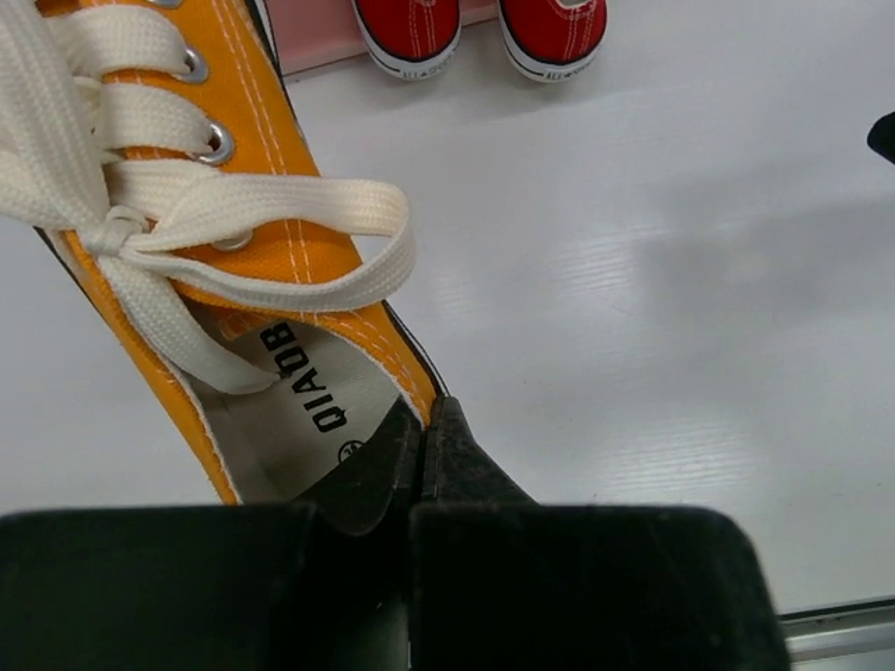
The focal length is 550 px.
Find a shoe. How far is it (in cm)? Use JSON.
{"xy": [551, 35], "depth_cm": 31.2}
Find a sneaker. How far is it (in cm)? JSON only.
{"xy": [157, 161], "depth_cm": 11.2}
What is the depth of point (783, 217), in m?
0.381
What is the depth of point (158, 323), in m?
0.116
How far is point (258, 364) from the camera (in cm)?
14.0
